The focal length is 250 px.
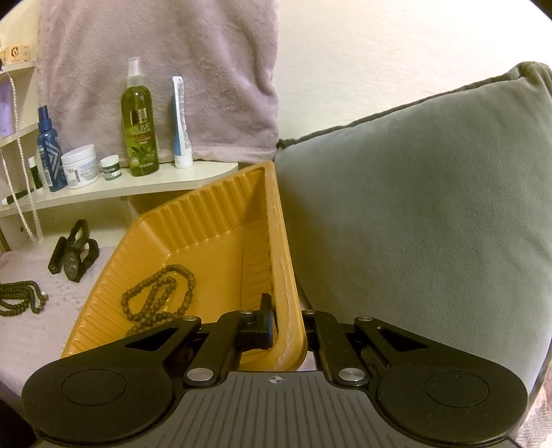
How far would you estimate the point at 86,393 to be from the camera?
0.041 metres

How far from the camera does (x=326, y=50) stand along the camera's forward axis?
1.102 feet

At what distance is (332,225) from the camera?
8.79 inches

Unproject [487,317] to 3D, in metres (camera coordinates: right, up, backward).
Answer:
(0.137, -0.051, -0.119)

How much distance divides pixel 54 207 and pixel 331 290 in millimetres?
547

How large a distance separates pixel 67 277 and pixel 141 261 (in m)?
0.136

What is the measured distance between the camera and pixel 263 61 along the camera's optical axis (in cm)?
30.2

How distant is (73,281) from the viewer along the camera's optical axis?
0.278 m

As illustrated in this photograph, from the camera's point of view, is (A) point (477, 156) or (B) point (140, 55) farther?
(B) point (140, 55)

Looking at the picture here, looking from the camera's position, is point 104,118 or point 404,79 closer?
point 104,118

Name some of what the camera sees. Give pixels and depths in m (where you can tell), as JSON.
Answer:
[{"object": "blue bottle", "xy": [50, 155]}, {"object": "dark green bead necklace", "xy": [21, 296]}, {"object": "grey pillow", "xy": [414, 214], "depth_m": 0.162}, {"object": "orange tray", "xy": [207, 234], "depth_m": 0.326}, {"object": "green olive spray bottle", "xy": [140, 128], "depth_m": 0.298}, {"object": "white shelf", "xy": [114, 186], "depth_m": 0.313}]

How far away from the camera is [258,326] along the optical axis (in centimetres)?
9.0

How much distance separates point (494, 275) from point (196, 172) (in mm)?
355

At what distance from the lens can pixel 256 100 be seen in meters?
0.335

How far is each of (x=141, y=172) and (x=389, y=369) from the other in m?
0.380

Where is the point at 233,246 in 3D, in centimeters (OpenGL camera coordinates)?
(-4.6, -0.9, -28.3)

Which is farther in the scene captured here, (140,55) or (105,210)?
(105,210)

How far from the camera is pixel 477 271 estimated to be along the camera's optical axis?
0.414ft
